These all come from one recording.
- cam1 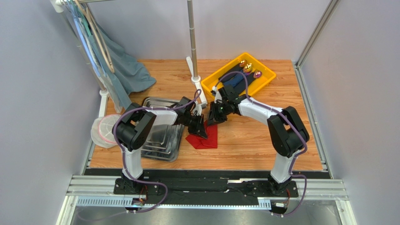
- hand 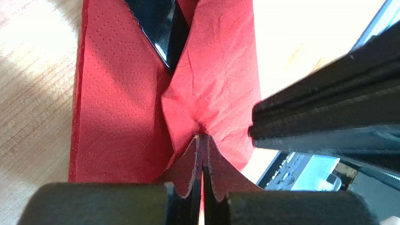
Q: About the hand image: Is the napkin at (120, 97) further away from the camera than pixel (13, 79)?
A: Yes.
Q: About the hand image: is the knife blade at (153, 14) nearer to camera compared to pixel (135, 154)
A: Yes.
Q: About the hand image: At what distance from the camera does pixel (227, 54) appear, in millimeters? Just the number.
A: 119
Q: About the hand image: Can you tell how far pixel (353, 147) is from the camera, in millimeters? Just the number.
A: 70
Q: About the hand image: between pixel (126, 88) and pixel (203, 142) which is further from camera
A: pixel (203, 142)
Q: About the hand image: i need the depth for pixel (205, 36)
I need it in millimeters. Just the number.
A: 109
